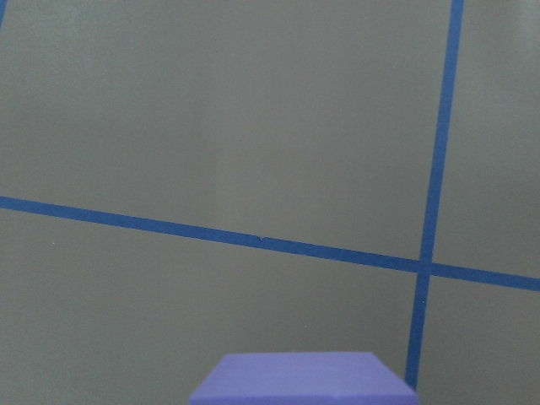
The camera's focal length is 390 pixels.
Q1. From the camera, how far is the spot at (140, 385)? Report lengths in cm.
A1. About 31.9 cm.

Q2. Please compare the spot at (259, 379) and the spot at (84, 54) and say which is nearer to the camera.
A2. The spot at (259, 379), by the look of it.

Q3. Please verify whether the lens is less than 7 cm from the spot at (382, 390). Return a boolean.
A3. False

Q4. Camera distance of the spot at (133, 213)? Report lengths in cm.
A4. Close to 33.0 cm.

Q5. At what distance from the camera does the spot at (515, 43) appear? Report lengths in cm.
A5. The spot at (515, 43) sits about 32.4 cm away.

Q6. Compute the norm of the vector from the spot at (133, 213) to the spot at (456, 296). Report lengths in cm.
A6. I'd say 27.1 cm.

